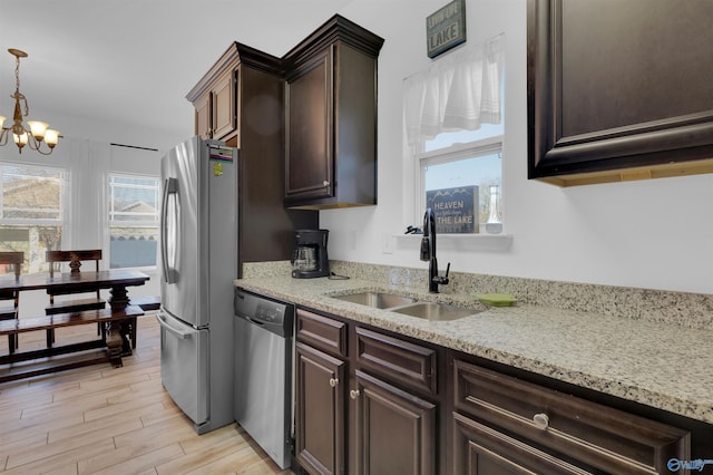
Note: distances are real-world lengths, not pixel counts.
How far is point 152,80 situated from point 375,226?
9.92 feet

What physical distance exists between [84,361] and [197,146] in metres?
2.46

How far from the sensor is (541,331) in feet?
3.42

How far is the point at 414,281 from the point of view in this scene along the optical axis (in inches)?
77.8

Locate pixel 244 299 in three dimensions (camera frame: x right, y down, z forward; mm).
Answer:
(-675, 373, 2076)

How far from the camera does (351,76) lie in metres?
2.11

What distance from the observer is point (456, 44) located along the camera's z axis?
178 centimetres

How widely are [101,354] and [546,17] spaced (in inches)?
167

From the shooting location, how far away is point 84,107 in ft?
14.1

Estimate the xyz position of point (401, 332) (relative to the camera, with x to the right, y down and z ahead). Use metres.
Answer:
(0.15, 0.32, 1.14)

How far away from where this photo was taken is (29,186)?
14.5ft

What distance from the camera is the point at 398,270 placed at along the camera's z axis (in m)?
2.07

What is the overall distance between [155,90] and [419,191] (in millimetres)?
3420

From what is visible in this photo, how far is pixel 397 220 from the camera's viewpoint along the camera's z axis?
2.13 metres

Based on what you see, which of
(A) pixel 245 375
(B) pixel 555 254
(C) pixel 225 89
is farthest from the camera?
(C) pixel 225 89

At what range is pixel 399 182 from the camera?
83.7 inches

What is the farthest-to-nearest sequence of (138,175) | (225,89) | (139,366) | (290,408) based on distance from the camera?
(138,175) > (139,366) > (225,89) > (290,408)

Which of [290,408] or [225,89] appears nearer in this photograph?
[290,408]

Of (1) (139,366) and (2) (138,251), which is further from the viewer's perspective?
(2) (138,251)

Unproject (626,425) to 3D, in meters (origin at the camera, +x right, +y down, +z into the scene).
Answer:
(0.54, 0.38, 0.69)

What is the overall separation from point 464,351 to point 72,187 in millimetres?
5562

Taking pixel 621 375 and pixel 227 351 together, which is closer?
pixel 621 375

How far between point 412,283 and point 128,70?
344 centimetres
